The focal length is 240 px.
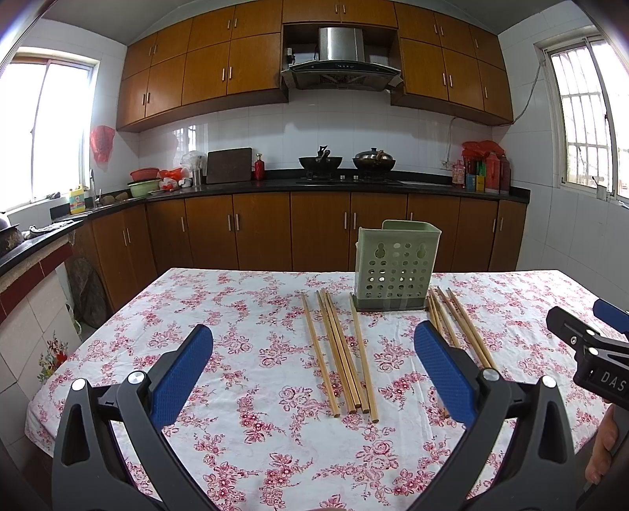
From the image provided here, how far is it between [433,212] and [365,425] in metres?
1.54

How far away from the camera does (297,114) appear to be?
178.3 centimetres

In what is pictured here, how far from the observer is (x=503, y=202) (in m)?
1.39

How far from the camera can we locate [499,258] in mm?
1543

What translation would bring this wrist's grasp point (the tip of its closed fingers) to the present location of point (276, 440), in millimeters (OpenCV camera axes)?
(-34, 136, 44)

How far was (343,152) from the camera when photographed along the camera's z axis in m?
1.88

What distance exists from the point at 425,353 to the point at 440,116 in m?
2.34

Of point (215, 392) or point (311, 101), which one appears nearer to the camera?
point (215, 392)

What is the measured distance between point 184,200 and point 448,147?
7.296ft

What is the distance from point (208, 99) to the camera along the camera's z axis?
141.5 cm

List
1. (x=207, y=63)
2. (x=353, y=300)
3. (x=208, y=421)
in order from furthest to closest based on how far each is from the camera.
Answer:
(x=207, y=63) → (x=353, y=300) → (x=208, y=421)

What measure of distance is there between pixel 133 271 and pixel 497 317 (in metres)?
1.92

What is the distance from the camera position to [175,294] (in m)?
0.42

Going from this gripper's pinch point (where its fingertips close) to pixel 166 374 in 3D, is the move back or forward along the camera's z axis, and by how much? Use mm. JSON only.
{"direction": "back", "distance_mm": 60}

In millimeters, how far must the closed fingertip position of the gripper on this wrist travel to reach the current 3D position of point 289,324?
241

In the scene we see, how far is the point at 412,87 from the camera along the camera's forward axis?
135.0cm

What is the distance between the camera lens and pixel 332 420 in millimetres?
198

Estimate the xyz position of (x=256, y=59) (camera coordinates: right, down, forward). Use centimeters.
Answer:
(-42.0, -142.6, 130.6)

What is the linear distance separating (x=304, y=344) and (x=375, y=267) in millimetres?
155

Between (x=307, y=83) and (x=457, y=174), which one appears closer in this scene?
(x=307, y=83)

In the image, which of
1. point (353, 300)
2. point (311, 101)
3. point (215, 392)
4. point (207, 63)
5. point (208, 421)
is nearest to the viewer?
point (208, 421)

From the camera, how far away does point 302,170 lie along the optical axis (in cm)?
193.4

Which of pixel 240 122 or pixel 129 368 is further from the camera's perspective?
pixel 240 122

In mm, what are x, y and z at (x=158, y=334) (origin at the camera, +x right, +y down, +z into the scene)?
(-238, 121, 301)

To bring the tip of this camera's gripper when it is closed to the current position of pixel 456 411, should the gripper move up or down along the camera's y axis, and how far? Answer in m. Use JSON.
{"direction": "down", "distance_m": 0.021}

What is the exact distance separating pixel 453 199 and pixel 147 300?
1.71m

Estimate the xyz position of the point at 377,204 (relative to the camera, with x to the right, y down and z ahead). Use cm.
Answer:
(40.3, -32.1, 146.3)
